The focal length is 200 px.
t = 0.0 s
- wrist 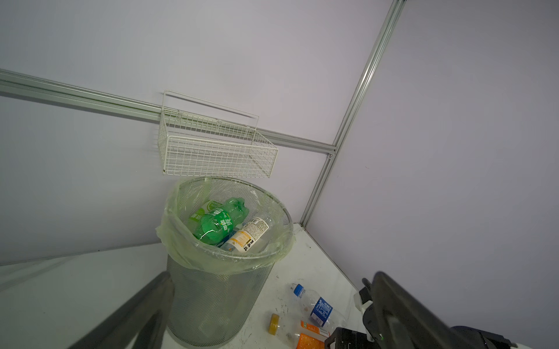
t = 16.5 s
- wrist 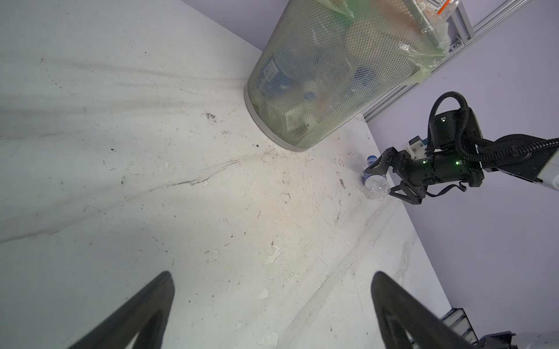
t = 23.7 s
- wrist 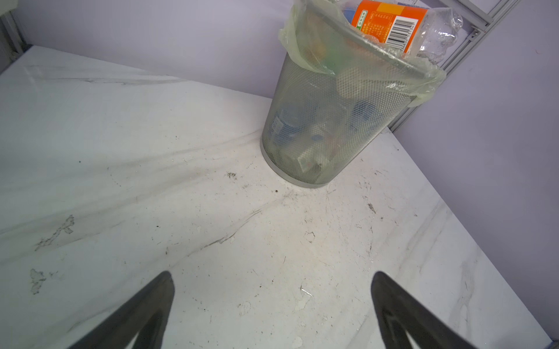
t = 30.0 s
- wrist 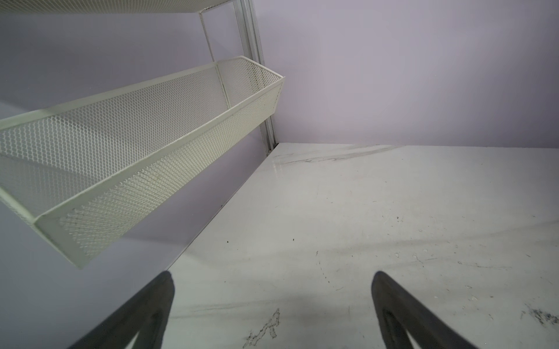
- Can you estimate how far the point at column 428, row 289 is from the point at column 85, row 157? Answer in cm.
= 39
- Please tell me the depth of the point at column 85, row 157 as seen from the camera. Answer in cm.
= 22
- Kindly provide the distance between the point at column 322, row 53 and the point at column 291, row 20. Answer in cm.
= 10
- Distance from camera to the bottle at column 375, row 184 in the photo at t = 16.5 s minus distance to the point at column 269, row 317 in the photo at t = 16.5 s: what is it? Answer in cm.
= 29
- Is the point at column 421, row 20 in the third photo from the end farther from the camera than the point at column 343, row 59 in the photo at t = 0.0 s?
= no
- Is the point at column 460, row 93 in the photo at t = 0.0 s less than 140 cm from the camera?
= yes
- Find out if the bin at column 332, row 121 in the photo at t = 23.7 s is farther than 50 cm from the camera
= no
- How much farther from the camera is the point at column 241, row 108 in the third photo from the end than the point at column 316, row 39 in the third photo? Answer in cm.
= 15
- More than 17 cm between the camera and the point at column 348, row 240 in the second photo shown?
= yes
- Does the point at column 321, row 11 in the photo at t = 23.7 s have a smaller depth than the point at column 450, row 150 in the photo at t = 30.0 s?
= yes
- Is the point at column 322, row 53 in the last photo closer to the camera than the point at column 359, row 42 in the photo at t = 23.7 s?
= no
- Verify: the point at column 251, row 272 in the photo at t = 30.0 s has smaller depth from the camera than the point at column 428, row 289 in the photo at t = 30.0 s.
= no
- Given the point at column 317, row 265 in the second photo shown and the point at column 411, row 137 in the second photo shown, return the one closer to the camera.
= point at column 317, row 265 in the second photo shown
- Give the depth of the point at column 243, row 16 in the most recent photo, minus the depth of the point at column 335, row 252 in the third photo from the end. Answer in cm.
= 7
